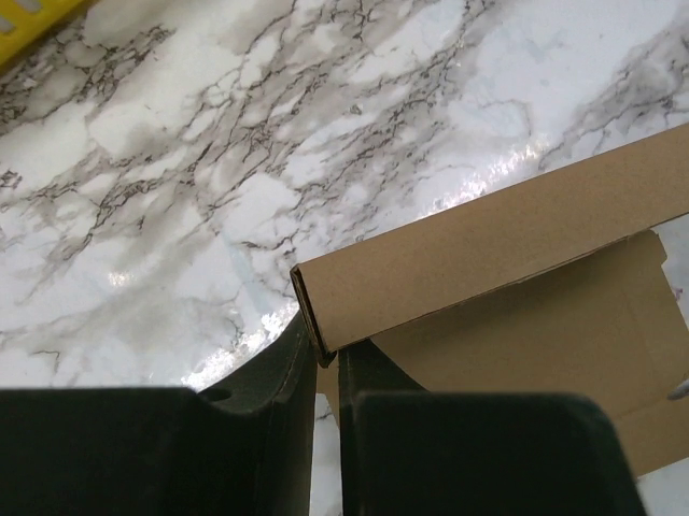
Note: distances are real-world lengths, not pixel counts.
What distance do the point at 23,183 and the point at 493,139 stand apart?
0.864ft

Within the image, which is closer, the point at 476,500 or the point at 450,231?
the point at 476,500

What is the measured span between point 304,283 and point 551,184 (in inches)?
2.62

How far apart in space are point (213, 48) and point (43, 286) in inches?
6.44

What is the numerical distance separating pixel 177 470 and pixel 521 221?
9.3cm

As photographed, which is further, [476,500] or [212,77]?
[212,77]

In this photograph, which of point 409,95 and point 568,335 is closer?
point 568,335

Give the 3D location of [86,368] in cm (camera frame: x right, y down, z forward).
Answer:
(-14.0, 5.7, 22.4)

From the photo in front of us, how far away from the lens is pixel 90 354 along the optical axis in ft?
0.738

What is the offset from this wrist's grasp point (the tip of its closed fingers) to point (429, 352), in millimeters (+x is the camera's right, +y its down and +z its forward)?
(44, 22, 45)

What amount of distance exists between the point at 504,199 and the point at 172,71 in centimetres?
21.4

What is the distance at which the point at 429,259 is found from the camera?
0.101m

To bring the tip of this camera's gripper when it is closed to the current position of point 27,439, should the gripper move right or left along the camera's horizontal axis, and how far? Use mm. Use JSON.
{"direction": "left", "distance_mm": 18}

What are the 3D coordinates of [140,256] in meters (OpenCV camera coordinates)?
(-0.113, -0.004, 0.228)

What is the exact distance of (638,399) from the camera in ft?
0.637

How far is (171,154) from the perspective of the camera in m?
0.233

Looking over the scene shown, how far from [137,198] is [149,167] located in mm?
19

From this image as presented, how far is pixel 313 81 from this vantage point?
0.230 meters

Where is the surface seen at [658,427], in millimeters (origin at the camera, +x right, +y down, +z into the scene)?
(144, 76, 193)

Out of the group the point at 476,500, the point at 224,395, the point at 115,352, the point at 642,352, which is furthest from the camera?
the point at 115,352

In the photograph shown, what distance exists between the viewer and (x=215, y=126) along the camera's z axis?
232mm

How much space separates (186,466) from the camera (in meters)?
0.031

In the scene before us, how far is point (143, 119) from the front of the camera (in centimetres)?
23.7

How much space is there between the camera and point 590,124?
0.702ft

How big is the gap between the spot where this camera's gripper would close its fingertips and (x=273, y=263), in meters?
0.081

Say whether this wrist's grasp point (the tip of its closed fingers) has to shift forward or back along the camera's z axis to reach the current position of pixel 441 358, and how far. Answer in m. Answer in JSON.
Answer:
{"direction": "forward", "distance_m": 0.044}

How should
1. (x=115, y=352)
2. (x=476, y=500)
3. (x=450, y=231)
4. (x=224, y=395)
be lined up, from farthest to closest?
(x=115, y=352) > (x=450, y=231) > (x=224, y=395) > (x=476, y=500)
